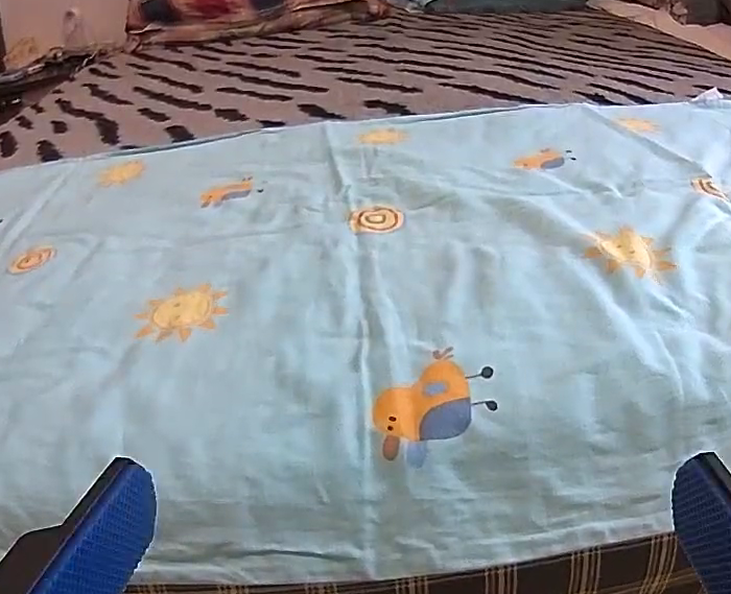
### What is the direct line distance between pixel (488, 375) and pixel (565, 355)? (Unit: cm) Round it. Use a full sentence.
The distance of pixel (488, 375) from pixel (565, 355) is about 4 cm.

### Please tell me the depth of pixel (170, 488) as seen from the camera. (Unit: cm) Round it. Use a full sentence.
From where the picture was taken, pixel (170, 488) is about 28 cm away.

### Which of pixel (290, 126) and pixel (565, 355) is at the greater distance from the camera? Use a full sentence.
In this photo, of pixel (290, 126) and pixel (565, 355), the more distant one is pixel (290, 126).

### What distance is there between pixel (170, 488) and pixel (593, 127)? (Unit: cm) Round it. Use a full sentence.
The distance separating pixel (170, 488) and pixel (593, 127) is roughly 58 cm.

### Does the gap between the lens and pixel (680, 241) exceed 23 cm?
Yes

